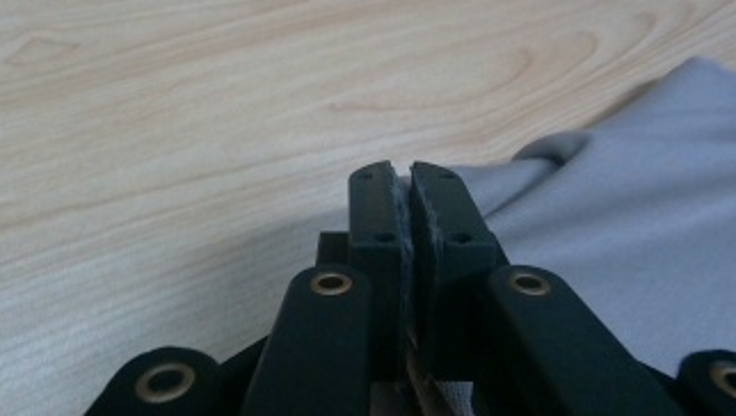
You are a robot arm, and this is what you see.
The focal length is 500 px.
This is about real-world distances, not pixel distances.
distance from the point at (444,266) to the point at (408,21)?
about 151 mm
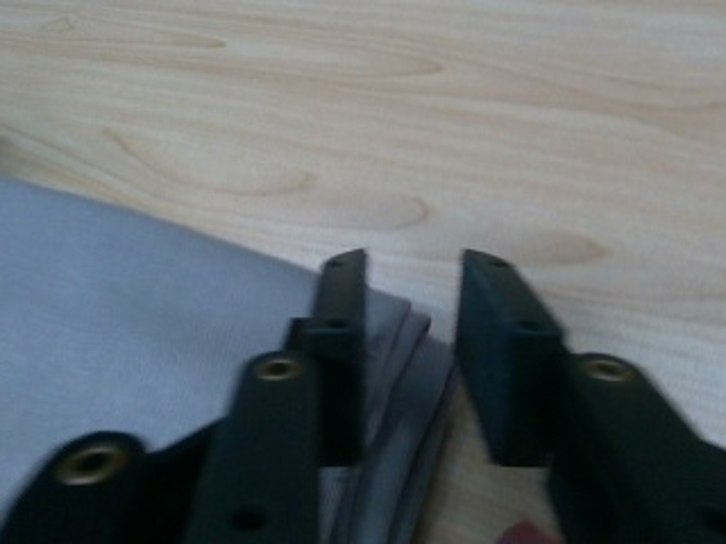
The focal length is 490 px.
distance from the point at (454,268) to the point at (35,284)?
about 110 mm
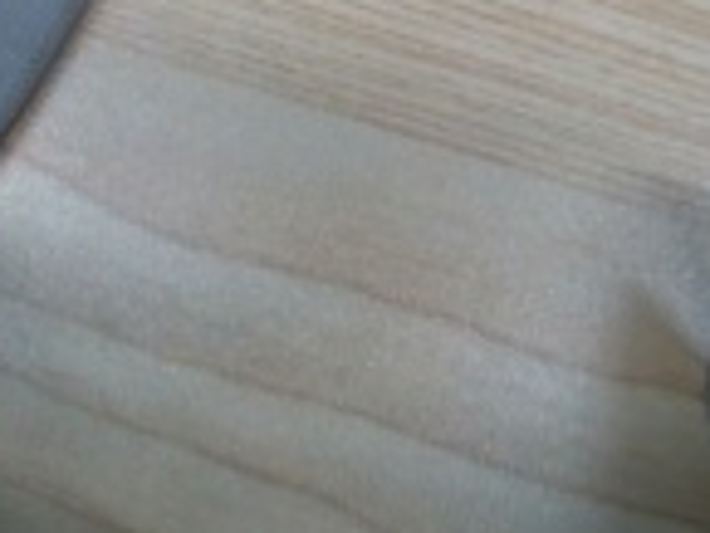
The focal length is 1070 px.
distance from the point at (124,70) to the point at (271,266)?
about 28 mm
